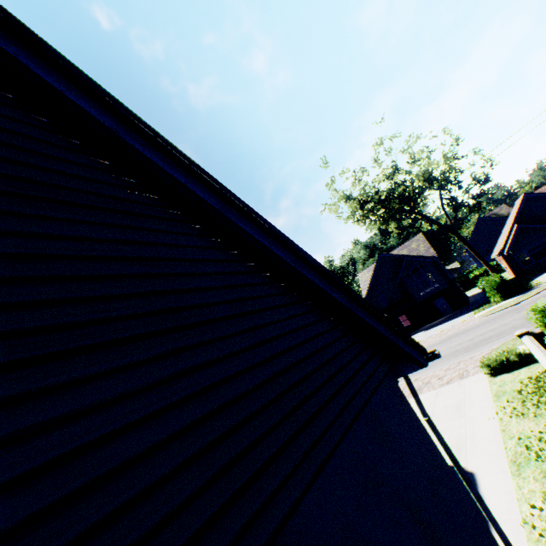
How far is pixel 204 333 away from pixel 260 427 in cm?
82

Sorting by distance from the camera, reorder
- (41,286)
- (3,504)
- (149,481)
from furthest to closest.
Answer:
1. (41,286)
2. (149,481)
3. (3,504)

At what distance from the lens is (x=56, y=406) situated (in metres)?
1.31

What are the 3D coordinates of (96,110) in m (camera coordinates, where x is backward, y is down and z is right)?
(-2.16, -1.28, -1.39)

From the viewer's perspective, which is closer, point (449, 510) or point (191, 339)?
point (191, 339)

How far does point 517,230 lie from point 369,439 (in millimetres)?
37203

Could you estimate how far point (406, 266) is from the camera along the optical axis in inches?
1421

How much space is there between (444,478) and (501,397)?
8.06 meters

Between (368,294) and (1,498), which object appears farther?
(368,294)

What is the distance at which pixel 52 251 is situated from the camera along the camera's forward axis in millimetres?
1707

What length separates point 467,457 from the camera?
7.30 m

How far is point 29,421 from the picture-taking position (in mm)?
1214

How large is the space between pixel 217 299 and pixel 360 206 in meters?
29.4

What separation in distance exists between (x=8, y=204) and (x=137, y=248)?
78 centimetres

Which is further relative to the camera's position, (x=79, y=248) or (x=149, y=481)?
(x=79, y=248)

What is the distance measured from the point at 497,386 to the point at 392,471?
410 inches

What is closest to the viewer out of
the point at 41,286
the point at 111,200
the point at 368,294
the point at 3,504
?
the point at 3,504

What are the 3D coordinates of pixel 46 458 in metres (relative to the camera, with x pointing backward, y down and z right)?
(-1.18, 0.81, -0.98)

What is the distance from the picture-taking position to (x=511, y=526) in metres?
4.94

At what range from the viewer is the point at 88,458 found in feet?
4.20

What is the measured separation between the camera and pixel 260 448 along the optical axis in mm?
1945

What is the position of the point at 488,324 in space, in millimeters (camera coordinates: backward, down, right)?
(-19328, 3654, 15251)

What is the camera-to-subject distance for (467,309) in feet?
100.0
